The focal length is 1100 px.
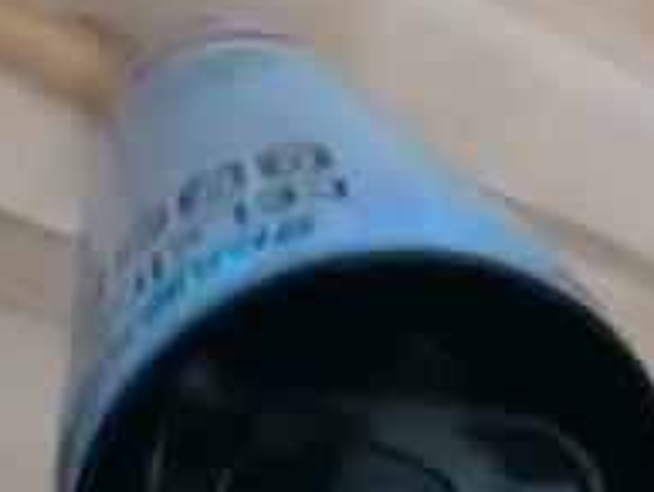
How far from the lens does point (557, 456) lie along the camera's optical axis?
0.341ft

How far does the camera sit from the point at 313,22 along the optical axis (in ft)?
0.787

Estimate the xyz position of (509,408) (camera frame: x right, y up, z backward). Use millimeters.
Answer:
(17, -15, -102)

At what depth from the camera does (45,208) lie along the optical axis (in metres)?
0.242

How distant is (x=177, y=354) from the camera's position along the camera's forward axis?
0.095m

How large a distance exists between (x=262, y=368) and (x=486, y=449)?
2.2 cm

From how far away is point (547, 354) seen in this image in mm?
101

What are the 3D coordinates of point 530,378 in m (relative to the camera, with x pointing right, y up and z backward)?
(0.018, -0.012, -0.102)

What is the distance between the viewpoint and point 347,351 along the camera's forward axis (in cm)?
9.9

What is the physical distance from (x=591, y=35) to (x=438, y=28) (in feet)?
0.119

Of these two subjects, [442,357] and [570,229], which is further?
[570,229]

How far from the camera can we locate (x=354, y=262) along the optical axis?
0.096 meters

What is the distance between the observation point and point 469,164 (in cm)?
25.7

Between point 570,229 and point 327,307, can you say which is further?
point 570,229

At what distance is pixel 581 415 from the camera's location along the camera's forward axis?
0.338 feet

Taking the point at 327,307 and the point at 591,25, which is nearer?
the point at 327,307

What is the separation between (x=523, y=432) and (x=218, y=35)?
144 mm

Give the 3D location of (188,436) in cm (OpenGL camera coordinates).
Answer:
(-1.2, -1.7, -9.8)

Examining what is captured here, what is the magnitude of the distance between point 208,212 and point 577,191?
168 millimetres
